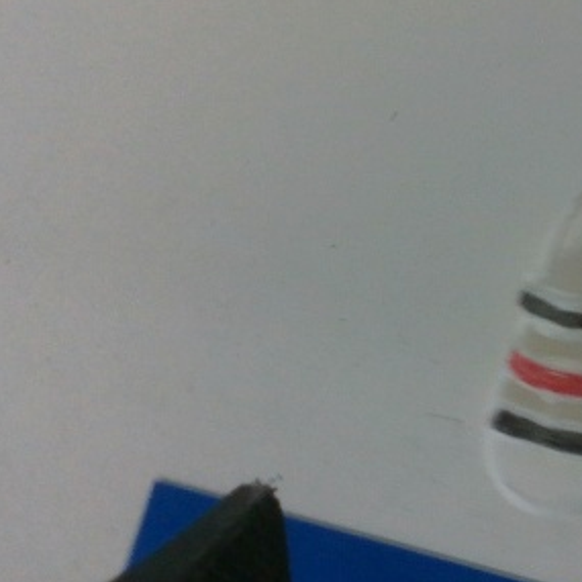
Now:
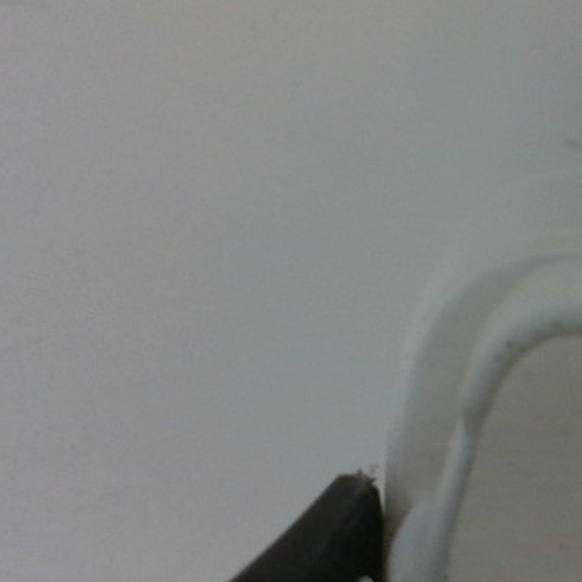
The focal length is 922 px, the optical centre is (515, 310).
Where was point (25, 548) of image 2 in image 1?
[308, 332]
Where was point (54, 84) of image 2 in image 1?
[387, 130]
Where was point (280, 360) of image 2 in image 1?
[448, 275]
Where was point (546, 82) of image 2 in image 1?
out of view
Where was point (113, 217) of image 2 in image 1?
[394, 192]
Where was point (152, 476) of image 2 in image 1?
[375, 314]
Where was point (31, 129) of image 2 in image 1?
[371, 147]
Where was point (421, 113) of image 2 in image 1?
[544, 176]
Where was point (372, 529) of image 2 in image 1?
on the gripper
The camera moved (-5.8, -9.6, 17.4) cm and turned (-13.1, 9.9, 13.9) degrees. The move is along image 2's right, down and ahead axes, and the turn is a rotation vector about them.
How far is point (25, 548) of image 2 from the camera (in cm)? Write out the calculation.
Same point in image 1: (308, 332)
Lens distortion: small
Corrected for the turn = (308, 332) rotated by (13.1, -9.9, -13.9) degrees = (114, 189)
Disparity in y = 189 − 548 = -359 px
Pixels from centre = 189 − 310 = -121 px
Depth = (focal length × move down − pixels from centre × move ahead) / disparity = (922 × (-9.6) − (-121) × 17.4) / (-359) = (-8851.2 − (-2105.4)) / (-359) = -6745.8 / (-359) = 18.8 cm
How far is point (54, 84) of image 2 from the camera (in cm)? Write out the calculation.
Same point in image 1: (387, 130)
Lens distortion: small
Corrected for the turn = (387, 130) rotated by (13.1, -9.9, -13.9) degrees = (131, -53)
Disparity in y = -53 − 84 = -137 px
Pixels from centre = -53 − 310 = -363 px
Depth = (focal length × move down − pixels from centre × move ahead) / disparity = (922 × (-9.6) − (-363) × 17.4) / (-137) = (-8851.2 − (-6316.2)) / (-137) = -2535 / (-137) = 18.5 cm
